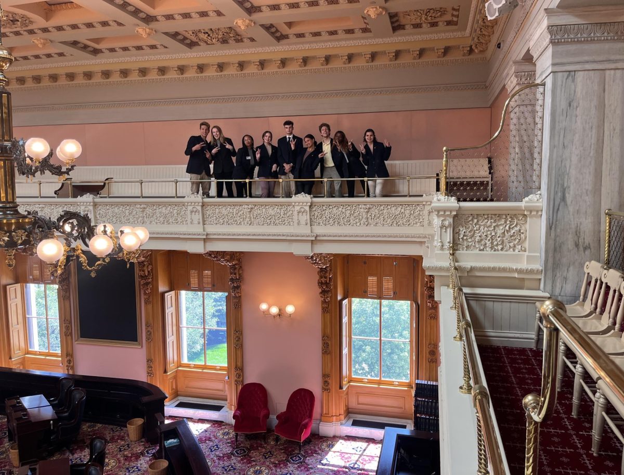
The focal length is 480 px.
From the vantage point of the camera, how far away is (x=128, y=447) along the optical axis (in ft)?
31.9

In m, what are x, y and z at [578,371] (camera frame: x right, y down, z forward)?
(1.88, 0.94, 3.38)

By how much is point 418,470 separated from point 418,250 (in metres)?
3.47

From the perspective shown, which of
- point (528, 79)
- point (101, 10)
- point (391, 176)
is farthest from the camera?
point (391, 176)

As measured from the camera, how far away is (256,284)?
11.5 meters

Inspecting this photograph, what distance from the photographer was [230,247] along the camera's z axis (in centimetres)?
899

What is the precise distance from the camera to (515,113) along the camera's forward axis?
7762 millimetres

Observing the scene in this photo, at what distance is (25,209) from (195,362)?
5.42m

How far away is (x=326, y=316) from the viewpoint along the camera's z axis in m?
10.9

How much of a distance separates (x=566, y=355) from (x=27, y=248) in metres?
5.31

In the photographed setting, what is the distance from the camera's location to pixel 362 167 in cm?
906

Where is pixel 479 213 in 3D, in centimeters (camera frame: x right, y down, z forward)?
(209, -31, 599)

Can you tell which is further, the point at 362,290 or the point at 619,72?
the point at 362,290

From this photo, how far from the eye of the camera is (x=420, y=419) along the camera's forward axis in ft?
28.9

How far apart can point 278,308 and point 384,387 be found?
120 inches

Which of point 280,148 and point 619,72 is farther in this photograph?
point 280,148

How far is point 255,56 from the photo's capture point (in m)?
11.0

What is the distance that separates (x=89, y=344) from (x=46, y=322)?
1899mm

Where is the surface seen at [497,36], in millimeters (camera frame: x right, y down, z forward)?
(3349, -3616, 8641)

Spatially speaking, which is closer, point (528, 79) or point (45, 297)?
point (528, 79)

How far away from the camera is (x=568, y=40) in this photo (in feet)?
17.5

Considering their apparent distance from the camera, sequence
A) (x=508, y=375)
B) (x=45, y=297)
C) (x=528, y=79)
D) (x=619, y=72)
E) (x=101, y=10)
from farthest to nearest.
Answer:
(x=45, y=297), (x=101, y=10), (x=528, y=79), (x=619, y=72), (x=508, y=375)

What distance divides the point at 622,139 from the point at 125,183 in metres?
11.1
